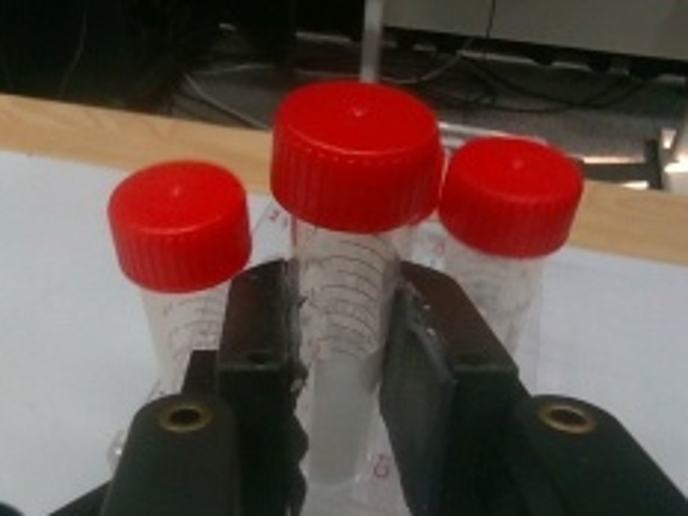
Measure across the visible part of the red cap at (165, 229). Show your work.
Real size ≈ 2.0 cm
Edge pixels: (113, 240), (247, 213)
Size in the image = √((247 − 113)² + (240 − 213)²) = 137 px
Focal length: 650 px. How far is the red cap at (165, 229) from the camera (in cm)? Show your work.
Distance = focal length × real size ÷ size in the image = 650 × 2.0 ÷ 137 = 9.5 cm
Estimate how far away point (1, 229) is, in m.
0.302
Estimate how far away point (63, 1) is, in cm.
138.3
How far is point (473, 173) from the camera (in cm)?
10.0
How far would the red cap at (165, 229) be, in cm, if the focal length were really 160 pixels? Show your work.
Distance = focal length × real size ÷ size in the image = 160 × 2.0 ÷ 137 = 2.3 cm
